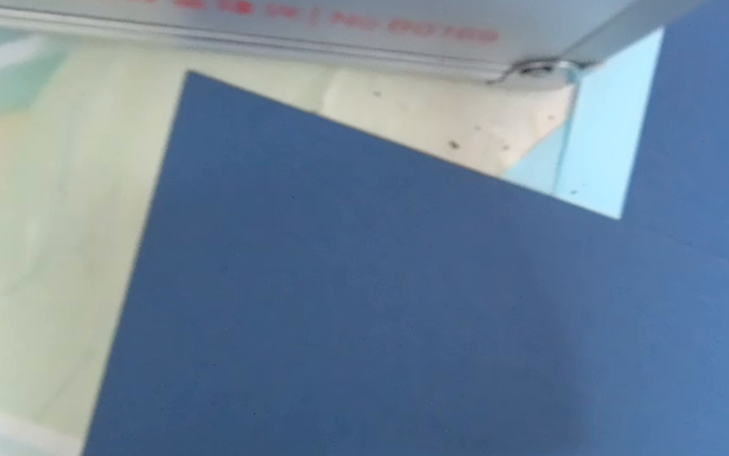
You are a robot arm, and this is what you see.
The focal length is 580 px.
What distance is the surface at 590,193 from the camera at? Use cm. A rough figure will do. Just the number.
11
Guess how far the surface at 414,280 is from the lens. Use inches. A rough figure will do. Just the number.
4
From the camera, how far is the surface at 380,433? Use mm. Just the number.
103
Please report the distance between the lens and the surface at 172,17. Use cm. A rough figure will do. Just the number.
9
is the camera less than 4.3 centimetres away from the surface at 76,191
No
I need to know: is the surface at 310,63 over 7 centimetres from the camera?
Yes
